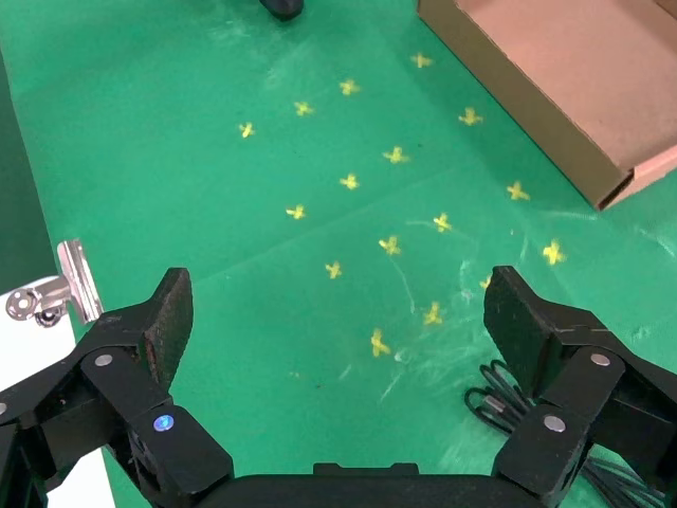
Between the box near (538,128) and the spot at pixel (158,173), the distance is 30.8 centimetres.
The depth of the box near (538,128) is 36.6 centimetres.
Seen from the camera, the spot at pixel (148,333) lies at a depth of 10.8 centimetres.
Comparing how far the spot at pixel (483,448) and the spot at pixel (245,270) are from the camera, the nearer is the spot at pixel (483,448).
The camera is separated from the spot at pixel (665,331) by 32.2 centimetres.
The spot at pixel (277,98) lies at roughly 40.4 centimetres from the camera.
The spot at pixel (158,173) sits 37.9 centimetres from the camera.
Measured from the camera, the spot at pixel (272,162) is 38.3 centimetres away.
